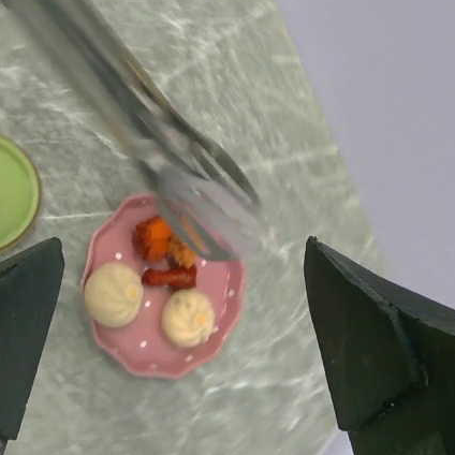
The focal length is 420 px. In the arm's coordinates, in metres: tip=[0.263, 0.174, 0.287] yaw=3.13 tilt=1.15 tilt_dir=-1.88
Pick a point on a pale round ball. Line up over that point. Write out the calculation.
Pale round ball: at (113, 293)
Where the gripper would land: (23, 265)
Gap right in the image ≈ 0.069 m
Gap up in the image ≈ -0.025 m
Image right, in the arm's axes = (cos(yaw), sin(yaw)) = (cos(3.13), sin(3.13)) = (-1.000, 0.012)
Image up, in the arm's axes = (-sin(yaw), cos(yaw)) = (-0.012, -1.000)
Move = gap right * image right + gap up * image up = 0.069 * (-1.000, 0.012) + (-0.025) * (-0.012, -1.000) = (-0.069, 0.026) m
New position = tip + move = (0.263, 0.174) + (-0.069, 0.026) = (0.194, 0.200) m
Length of the move = sqrt((-0.069)^2 + 0.026^2) = 0.074 m
Already lined up (within 0.02 m)? 0.074 >= 0.02, so no
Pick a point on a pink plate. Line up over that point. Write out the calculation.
Pink plate: at (138, 345)
Where the gripper would land: (23, 265)
Gap right in the image ≈ 0.116 m
Gap up in the image ≈ -0.078 m
Image right, in the arm's axes = (cos(yaw), sin(yaw)) = (cos(3.13), sin(3.13)) = (-1.000, 0.012)
Image up, in the arm's axes = (-sin(yaw), cos(yaw)) = (-0.012, -1.000)
Move = gap right * image right + gap up * image up = 0.116 * (-1.000, 0.012) + (-0.078) * (-0.012, -1.000) = (-0.115, 0.079) m
New position = tip + move = (0.263, 0.174) + (-0.115, 0.079) = (0.148, 0.253) m
Length of the move = sqrt((-0.115)^2 + 0.079^2) = 0.140 m
Already lined up (within 0.02 m)? 0.140 >= 0.02, so no
